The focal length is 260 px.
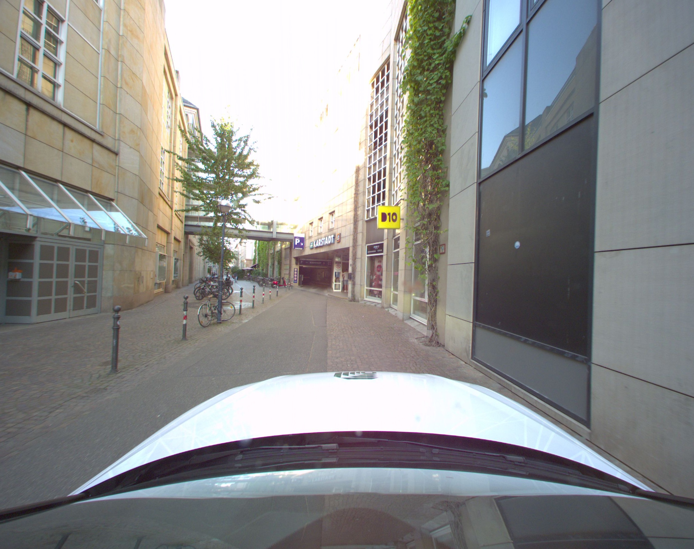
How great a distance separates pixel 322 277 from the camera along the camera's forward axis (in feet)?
113

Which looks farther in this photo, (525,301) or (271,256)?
(271,256)

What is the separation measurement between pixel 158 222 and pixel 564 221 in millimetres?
16923

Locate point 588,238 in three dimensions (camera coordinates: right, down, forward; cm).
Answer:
(221, -32, 243)

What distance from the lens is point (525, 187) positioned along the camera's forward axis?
3335mm

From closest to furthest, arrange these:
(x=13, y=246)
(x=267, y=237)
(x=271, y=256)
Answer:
1. (x=13, y=246)
2. (x=267, y=237)
3. (x=271, y=256)

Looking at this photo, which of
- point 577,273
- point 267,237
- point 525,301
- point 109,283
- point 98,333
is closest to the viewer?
point 577,273

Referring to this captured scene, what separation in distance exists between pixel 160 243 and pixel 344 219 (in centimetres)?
1106

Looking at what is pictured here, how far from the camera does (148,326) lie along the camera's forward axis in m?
7.17

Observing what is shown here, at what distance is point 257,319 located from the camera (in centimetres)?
928

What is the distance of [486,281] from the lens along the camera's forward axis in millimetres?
4115

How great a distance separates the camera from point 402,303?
910cm

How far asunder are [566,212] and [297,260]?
27130 millimetres

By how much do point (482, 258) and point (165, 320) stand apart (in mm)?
9243

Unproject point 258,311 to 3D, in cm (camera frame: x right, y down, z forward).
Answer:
(-403, 165, 1118)

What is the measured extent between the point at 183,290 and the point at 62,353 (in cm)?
1689

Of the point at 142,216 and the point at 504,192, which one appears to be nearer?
the point at 504,192

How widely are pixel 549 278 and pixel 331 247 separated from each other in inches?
647

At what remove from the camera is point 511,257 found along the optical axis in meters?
3.54

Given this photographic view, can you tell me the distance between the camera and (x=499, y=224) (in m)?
3.81

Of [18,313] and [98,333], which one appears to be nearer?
[98,333]

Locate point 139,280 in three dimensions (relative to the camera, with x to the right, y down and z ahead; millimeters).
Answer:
(-8708, 300, 10669)

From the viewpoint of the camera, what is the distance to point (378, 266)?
14009 mm
